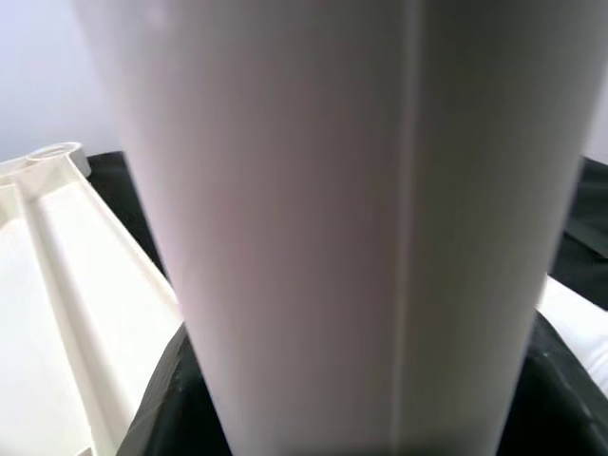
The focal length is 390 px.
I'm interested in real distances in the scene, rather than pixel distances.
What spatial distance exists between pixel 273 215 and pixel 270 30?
0.060 feet

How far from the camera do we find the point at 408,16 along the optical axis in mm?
34

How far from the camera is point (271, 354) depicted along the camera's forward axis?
0.173 ft

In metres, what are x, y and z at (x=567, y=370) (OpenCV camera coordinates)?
(0.042, 0.023, 0.061)

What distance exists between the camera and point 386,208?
4.1 cm

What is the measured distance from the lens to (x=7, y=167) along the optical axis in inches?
14.54

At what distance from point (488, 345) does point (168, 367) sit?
0.050m

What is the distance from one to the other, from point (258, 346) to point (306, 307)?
1.1 centimetres

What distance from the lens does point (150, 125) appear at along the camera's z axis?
0.151 ft

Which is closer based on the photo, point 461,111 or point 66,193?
point 461,111

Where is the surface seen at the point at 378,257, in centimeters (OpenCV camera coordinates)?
(0.8, 0.4, 4.4)

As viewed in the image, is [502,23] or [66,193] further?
[66,193]

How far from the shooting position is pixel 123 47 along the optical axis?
43 mm

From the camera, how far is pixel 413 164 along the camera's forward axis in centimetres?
3.9

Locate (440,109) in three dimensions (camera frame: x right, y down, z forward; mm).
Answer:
(13, -11, 38)

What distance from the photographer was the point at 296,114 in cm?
3.7

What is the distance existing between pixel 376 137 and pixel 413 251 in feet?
0.047

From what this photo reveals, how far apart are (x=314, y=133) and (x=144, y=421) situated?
4.9 centimetres

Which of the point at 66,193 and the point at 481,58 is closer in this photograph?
the point at 481,58

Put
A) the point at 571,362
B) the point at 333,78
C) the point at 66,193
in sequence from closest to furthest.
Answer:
the point at 333,78 → the point at 571,362 → the point at 66,193

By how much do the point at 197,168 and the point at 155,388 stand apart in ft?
0.126

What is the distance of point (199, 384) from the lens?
62 millimetres

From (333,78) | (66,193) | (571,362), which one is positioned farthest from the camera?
(66,193)
